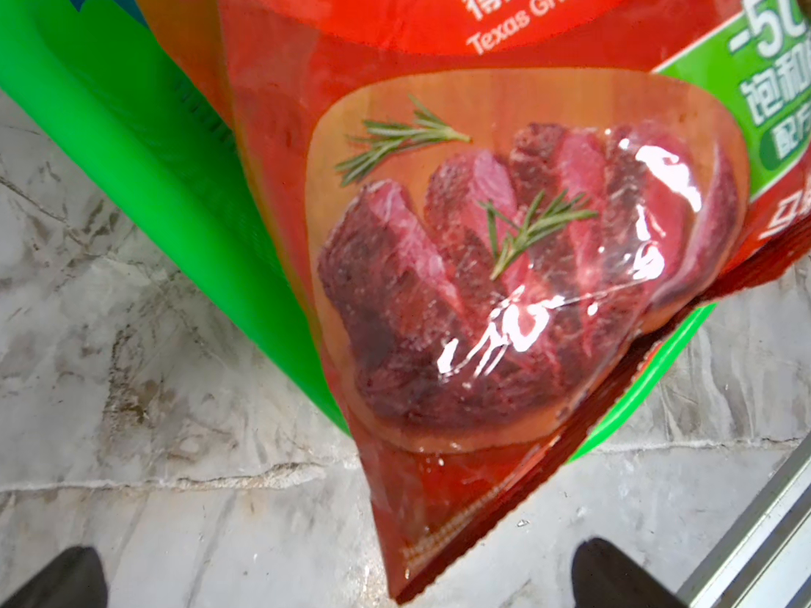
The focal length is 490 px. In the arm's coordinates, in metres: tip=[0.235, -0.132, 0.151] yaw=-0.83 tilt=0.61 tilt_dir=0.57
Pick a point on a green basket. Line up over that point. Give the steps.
Green basket: at (151, 170)
Spot straight below the gripper: (303, 437)
Gap right in the image ≈ -0.050 m
Gap up in the image ≈ 0.086 m
Image right, in the arm's axes = (cos(yaw), sin(yaw)) = (cos(-0.83), sin(-0.83)) = (0.675, -0.738)
Image up, in the arm's axes = (-sin(yaw), cos(yaw)) = (0.738, 0.675)
Move = gap right × image right + gap up × image up = -0.050 × (0.675, -0.738) + 0.086 × (0.738, 0.675) = (0.030, 0.095) m
Goal = tip + move = (0.235, -0.132) + (0.030, 0.095) = (0.265, -0.037) m
Length of the move = √(0.030² + 0.095²) = 0.100 m
Lined up already (within 0.02 m)? 0.100 ≥ 0.02, so no
